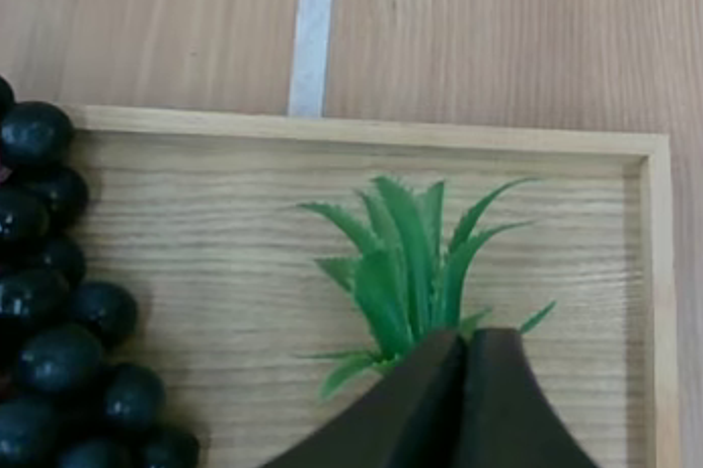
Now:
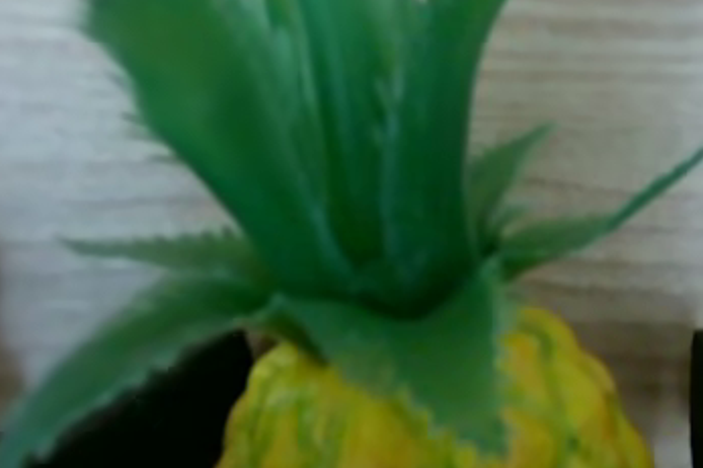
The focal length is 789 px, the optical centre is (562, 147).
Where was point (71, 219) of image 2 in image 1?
[263, 357]
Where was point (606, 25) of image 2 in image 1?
[518, 260]
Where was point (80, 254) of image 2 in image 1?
[265, 374]
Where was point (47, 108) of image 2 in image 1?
[256, 303]
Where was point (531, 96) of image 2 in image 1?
[483, 294]
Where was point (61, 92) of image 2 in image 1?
[263, 295]
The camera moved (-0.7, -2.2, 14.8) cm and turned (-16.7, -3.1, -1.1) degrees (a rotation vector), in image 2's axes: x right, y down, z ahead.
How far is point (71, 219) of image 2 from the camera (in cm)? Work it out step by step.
Same point in image 1: (263, 357)
Lens distortion: small
Corrected for the turn = (263, 357) rotated by (16.7, 3.1, 1.1) degrees = (318, 116)
Parallax in x = 318 - 71 = 247 px
Pixels from centre = 318 - 562 = -244 px
Depth = (focal length * move right - pixels from centre * move ahead) / parallax = (789 * (-0.7) - (-244) * 14.8) / 247 = (-552.3 - (-3611.2)) / 247 = 3058.9 / 247 = 12.4 cm
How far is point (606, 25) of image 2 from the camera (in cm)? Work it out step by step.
Same point in image 1: (518, 260)
Lens distortion: small
Corrected for the turn = (518, 260) rotated by (16.7, 3.1, 1.1) degrees = (561, 28)
Parallax in x = 561 - 606 = -45 px
Pixels from centre = 561 - 562 = -1 px
Depth = (focal length * move right - pixels from centre * move ahead) / parallax = (789 * (-0.7) - (-1) * 14.8) / (-45) = (-552.3 - (-14.8)) / (-45) = -537.5 / (-45) = 11.9 cm
